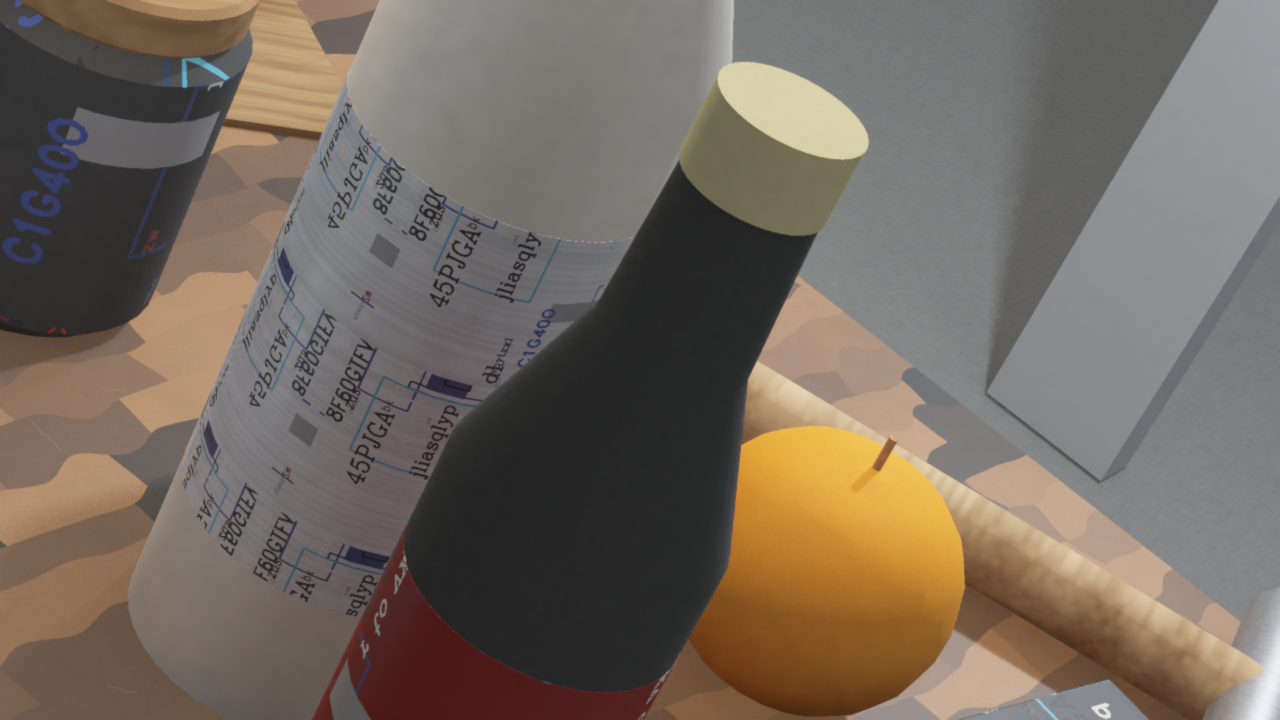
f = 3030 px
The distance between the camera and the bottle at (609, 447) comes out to 0.559 m.
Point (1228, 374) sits 2.582 m from the camera.
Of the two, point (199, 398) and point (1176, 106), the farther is point (1176, 106).
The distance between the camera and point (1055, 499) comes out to 0.962 m.
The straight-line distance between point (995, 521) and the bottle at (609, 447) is 0.344 m.
